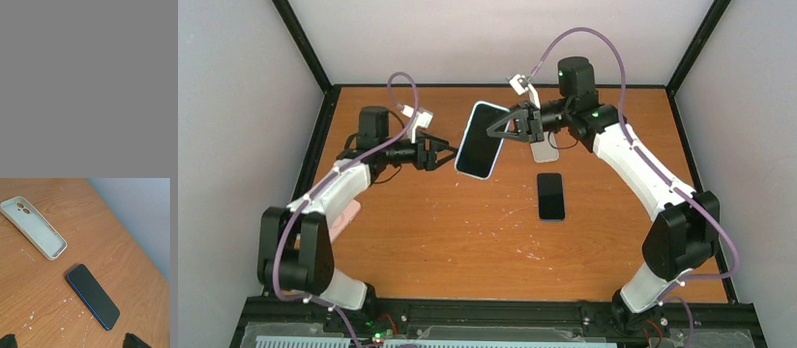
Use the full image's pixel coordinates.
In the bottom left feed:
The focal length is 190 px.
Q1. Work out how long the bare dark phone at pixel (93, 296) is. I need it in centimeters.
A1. 15 cm

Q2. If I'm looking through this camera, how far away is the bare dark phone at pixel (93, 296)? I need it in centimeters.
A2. 39 cm

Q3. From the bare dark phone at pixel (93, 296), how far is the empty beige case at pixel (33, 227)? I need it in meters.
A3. 0.19 m

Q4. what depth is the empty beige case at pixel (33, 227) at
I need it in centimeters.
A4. 39 cm

